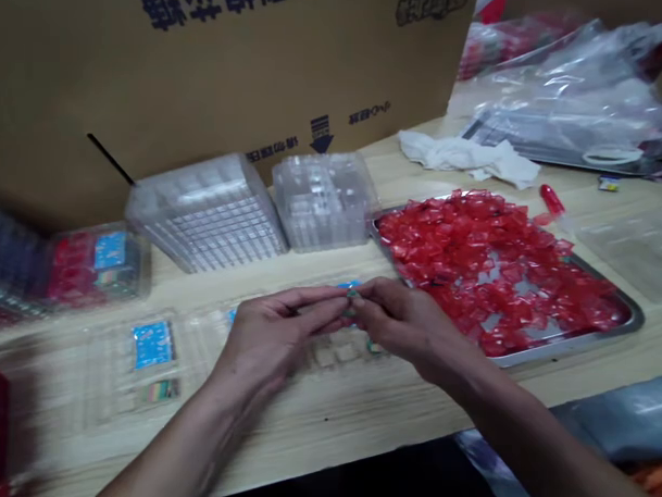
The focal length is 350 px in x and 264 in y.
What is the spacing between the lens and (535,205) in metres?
0.524

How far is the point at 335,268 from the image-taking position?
0.458 metres

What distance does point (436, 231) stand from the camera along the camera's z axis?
0.448 m

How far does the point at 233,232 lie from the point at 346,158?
21.0cm

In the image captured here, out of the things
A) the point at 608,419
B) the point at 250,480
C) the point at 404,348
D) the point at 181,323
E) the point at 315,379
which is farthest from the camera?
the point at 608,419

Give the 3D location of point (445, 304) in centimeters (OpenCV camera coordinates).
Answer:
(12.4, 8.0, 37.6)

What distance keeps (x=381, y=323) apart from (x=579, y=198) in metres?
0.453

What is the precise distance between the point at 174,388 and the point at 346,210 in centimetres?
32.2

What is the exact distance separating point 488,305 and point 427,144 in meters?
0.385

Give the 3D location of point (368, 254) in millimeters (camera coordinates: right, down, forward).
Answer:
(50, 11, 469)

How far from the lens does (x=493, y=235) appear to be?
46.3 centimetres

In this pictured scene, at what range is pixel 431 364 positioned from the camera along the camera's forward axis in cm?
23.8

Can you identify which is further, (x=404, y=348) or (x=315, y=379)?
(x=315, y=379)

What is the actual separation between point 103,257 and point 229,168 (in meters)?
0.229

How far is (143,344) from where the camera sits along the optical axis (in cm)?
37.7

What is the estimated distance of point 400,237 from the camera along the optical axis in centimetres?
45.7

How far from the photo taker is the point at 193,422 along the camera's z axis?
0.716ft

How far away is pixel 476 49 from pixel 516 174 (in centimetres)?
52.8

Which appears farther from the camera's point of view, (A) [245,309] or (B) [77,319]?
(B) [77,319]

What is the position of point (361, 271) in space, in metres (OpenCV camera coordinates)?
(0.038, 0.039, 0.448)

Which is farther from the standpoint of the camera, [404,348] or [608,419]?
[608,419]

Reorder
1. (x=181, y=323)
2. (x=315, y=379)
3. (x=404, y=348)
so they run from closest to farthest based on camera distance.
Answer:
1. (x=404, y=348)
2. (x=315, y=379)
3. (x=181, y=323)

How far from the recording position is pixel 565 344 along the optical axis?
0.350m
